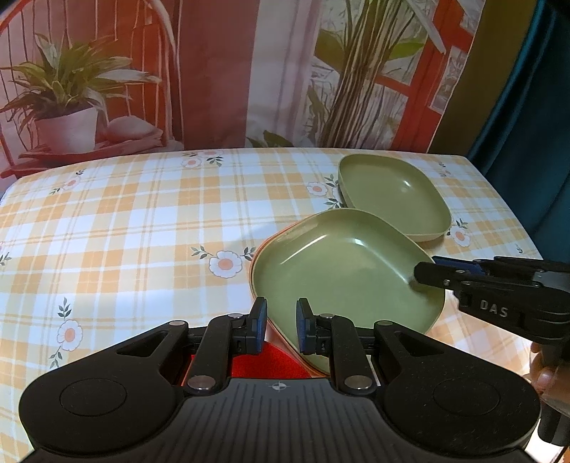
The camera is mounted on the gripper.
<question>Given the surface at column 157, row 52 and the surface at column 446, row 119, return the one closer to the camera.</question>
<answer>The surface at column 157, row 52.</answer>
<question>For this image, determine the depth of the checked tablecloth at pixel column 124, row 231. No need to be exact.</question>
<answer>9 inches.</answer>
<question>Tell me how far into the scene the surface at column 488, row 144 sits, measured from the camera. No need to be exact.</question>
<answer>19 inches.</answer>
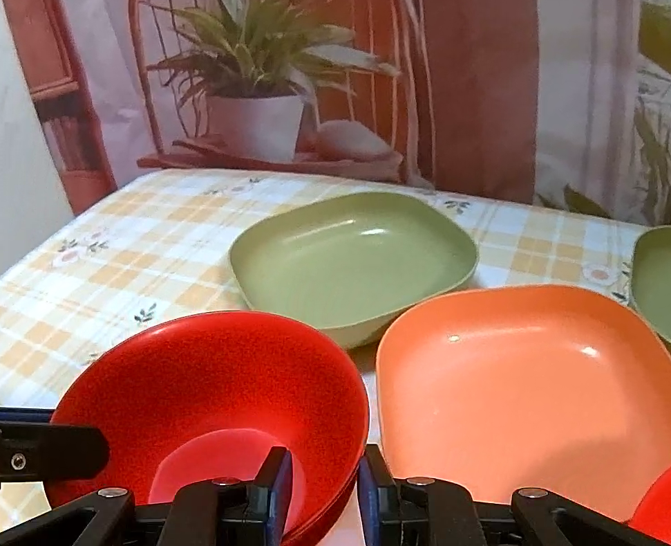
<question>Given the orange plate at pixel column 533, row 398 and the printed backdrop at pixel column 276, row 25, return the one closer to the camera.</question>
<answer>The orange plate.</answer>
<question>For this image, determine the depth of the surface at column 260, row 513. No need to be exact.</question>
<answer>3 inches.</answer>
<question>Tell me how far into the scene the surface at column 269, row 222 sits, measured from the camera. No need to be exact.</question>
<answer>15 inches.</answer>
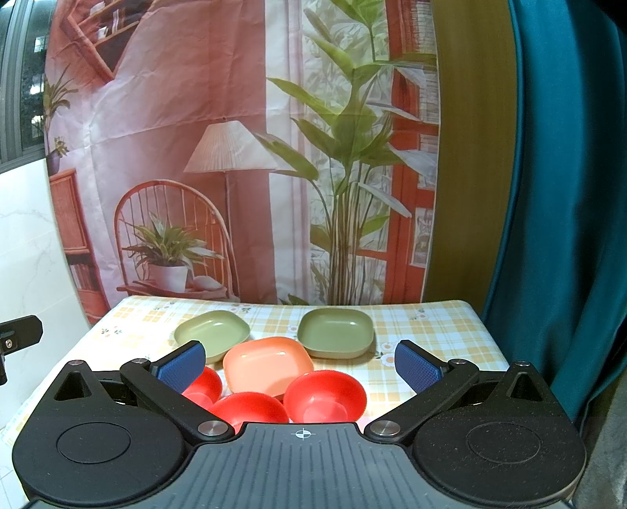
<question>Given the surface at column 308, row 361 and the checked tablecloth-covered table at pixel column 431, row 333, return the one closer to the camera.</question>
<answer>The surface at column 308, row 361.</answer>
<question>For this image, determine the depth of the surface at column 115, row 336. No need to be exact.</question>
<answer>23 inches.</answer>
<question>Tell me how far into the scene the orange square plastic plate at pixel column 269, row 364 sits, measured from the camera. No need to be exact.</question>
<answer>20 inches.</answer>
